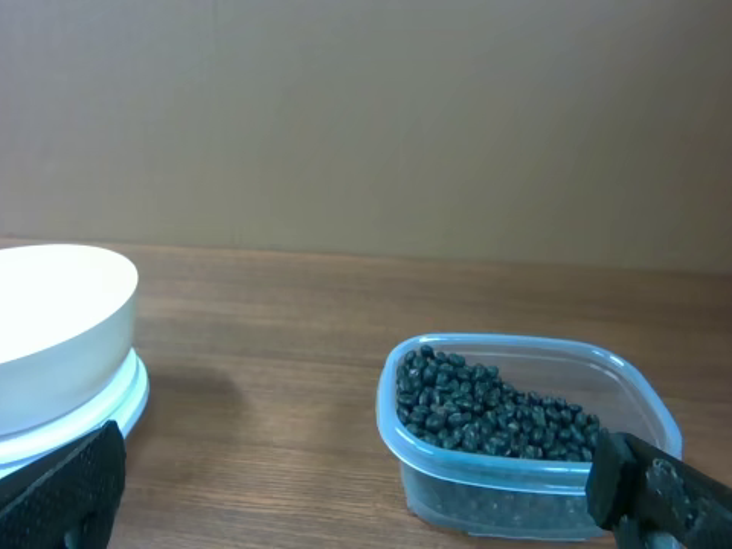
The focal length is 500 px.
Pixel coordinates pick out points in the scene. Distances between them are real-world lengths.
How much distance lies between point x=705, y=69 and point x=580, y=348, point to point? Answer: 39.3 cm
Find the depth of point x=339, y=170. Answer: 59.6 cm
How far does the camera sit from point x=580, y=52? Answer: 52.1 cm
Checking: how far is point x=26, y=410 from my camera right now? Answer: 27.7 cm
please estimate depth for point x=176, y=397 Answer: 38.4 cm
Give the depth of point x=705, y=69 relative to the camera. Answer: 51.8 cm
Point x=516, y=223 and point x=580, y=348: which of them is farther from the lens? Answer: Point x=516, y=223
